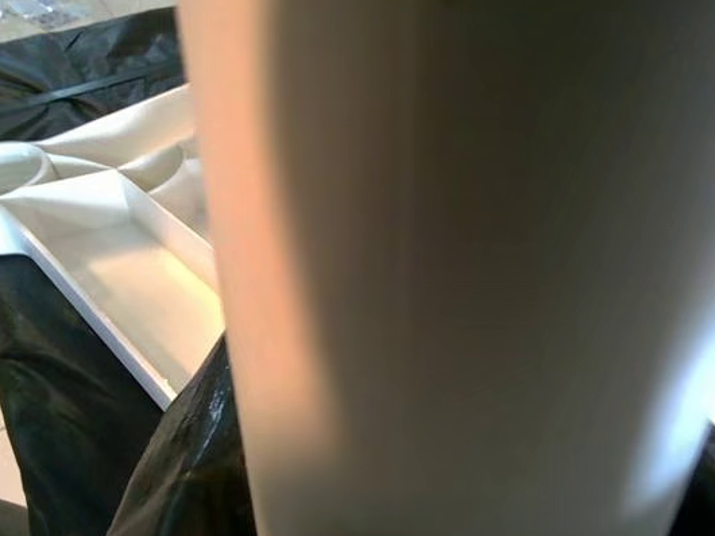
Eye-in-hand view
direct distance the leg at [474, 251]–the spot at pixel [73, 276] = 26.0 centimeters.
the leg at [474, 251] z distance from camera = 4.6 centimeters.
true distance the spot at pixel [78, 173] to the spot at pixel [278, 132] = 29.7 centimeters.
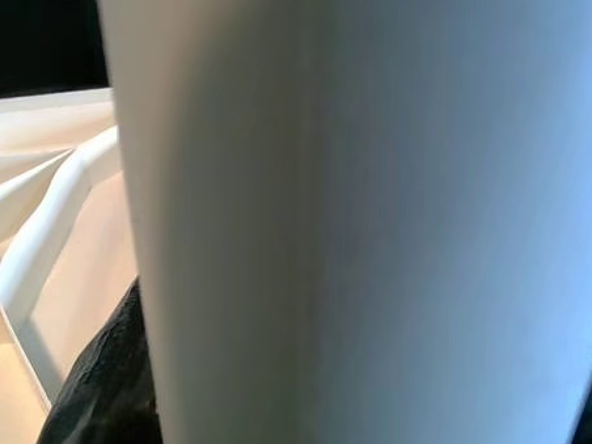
direct distance the held leg at [376, 216]–the spot at pixel [404, 177] = 0.5 centimeters.
the held leg at [376, 216] z distance from camera = 5.0 centimeters.
true distance the spot at pixel [455, 43] to the spot at pixel [148, 413] = 5.1 centimeters.
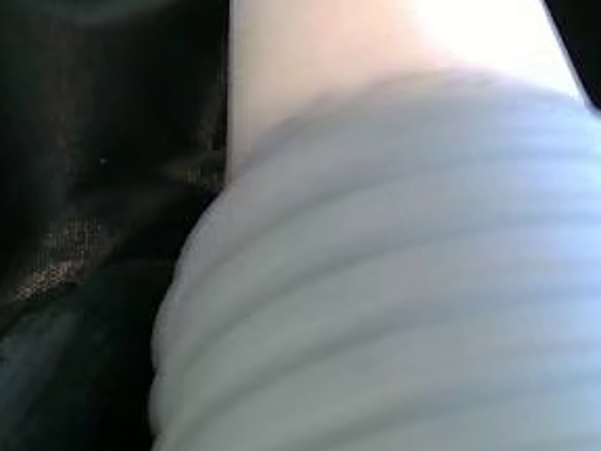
direct distance the loose leg at [426, 341]–the spot at pixel [105, 207] = 5.9 centimeters.
the loose leg at [426, 341] z distance from camera = 5.4 centimeters.
true distance the spot at pixel [57, 107] to the spot at pixel [153, 410] = 5.3 centimeters.
